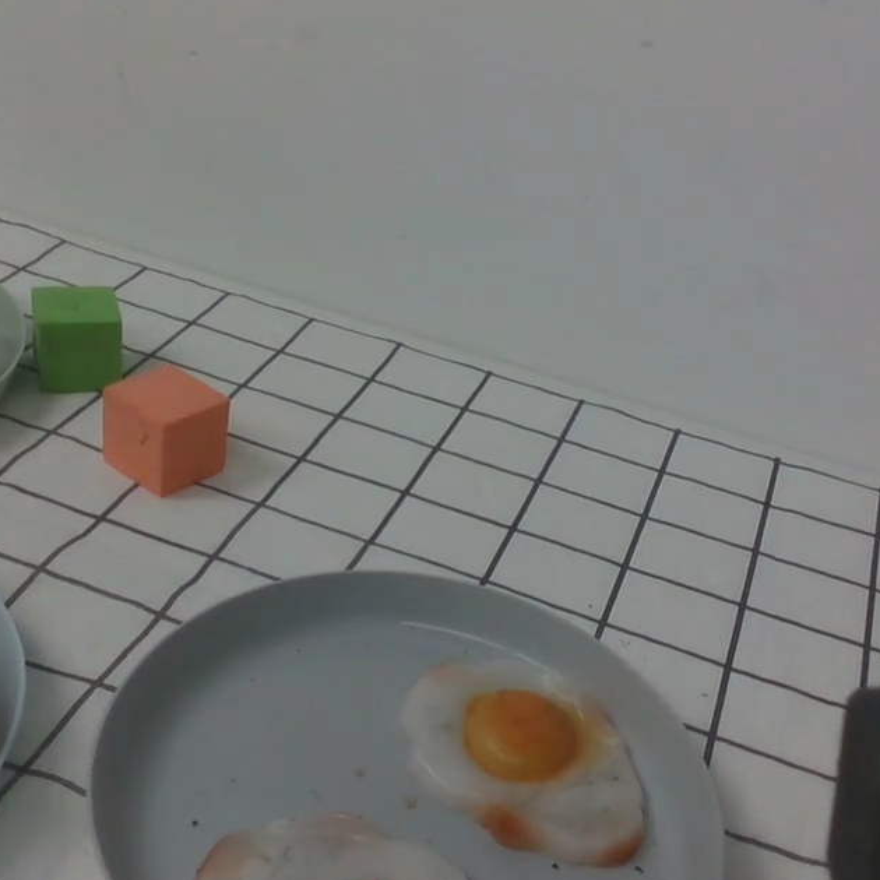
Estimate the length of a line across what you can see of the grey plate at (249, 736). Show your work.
Real size: about 18.8 cm
Edges: (94, 764), (701, 764)
Size in pixels = 701 - 94 = 607 px
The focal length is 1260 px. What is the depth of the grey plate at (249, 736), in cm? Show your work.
Distance from the camera = focal length * real size / size in pixels = 1260 * 18.8 / 607 = 39.0 cm
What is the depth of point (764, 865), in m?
0.392
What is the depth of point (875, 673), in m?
0.476
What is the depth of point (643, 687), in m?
0.425
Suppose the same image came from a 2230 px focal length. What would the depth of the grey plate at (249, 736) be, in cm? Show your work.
Distance from the camera = focal length * real size / size in pixels = 2230 * 18.8 / 607 = 69.1 cm
